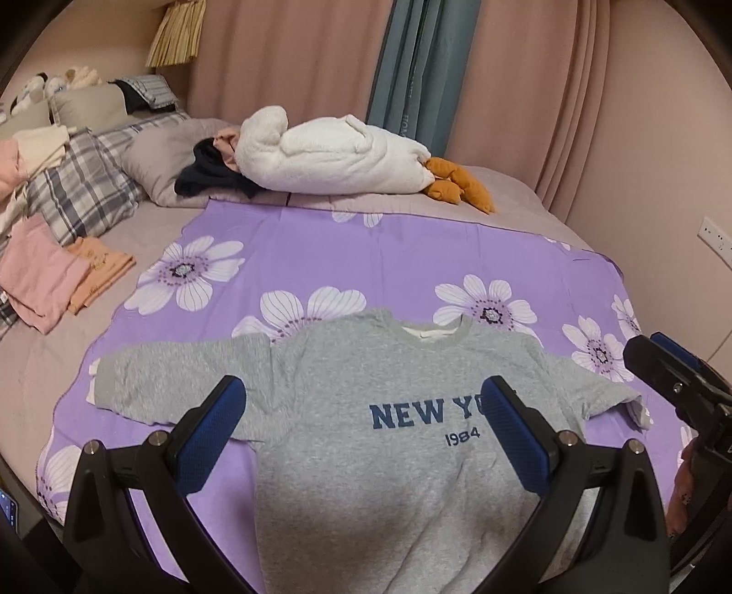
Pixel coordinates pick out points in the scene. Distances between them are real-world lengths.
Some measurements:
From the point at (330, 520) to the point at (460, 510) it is 12.9 centimetres.
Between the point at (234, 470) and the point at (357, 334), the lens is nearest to the point at (234, 470).
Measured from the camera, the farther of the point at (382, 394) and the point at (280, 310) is the point at (280, 310).
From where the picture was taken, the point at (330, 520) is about 19.3 centimetres away.
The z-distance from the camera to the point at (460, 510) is 21.2 centimetres.
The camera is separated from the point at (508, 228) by 66.0 centimetres.
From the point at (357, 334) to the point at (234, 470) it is 24.3 centimetres.
